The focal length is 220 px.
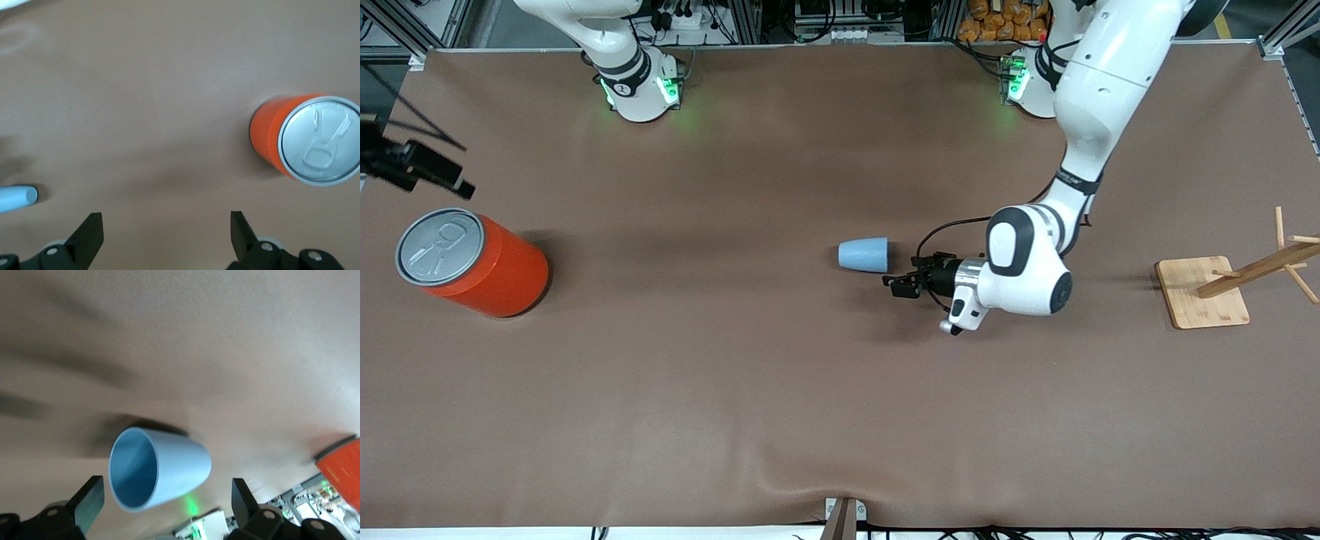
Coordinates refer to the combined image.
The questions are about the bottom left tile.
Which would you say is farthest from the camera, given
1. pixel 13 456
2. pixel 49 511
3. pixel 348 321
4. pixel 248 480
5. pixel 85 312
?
pixel 248 480

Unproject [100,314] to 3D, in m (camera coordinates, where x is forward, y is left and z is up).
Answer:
(0.128, 0.048, 0.055)

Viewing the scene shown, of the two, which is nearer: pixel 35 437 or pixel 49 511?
pixel 49 511

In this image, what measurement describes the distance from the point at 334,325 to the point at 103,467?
0.989 ft

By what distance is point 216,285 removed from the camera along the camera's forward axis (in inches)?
5.61

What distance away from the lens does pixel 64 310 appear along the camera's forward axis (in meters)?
0.119

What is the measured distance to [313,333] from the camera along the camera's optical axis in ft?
0.729

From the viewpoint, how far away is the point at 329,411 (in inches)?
16.98

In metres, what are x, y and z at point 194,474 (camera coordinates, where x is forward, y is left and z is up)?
(0.234, -0.013, -0.072)

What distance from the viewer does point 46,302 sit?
113mm

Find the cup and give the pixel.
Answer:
(169, 464)

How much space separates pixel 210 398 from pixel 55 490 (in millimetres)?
214

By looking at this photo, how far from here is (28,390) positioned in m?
0.148

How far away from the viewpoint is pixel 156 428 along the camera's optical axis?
243 millimetres

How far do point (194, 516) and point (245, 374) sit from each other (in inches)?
25.37

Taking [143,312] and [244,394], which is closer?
[143,312]

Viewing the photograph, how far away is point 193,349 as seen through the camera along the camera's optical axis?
17.6cm

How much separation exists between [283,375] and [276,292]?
0.395 feet
